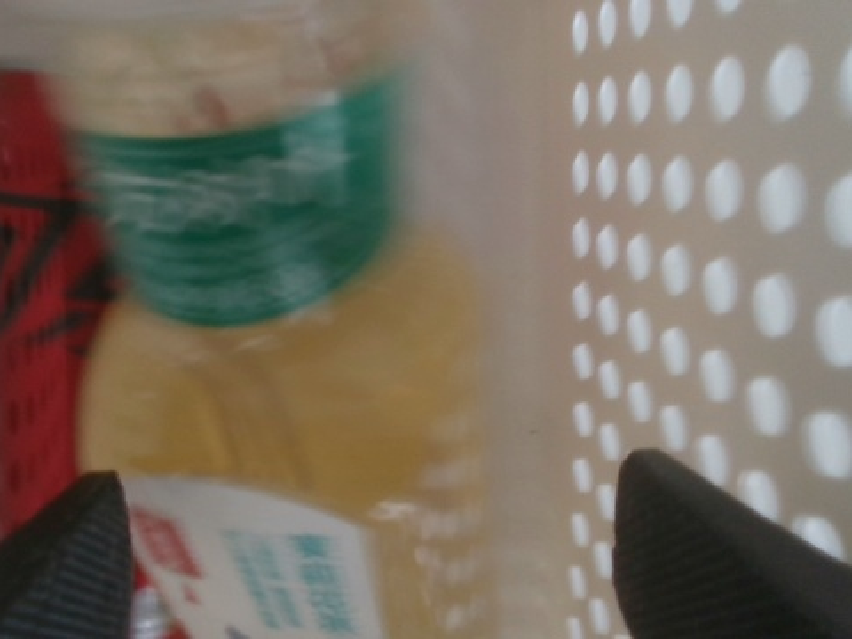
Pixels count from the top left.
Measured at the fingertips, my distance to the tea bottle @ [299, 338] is 7.6 centimetres.
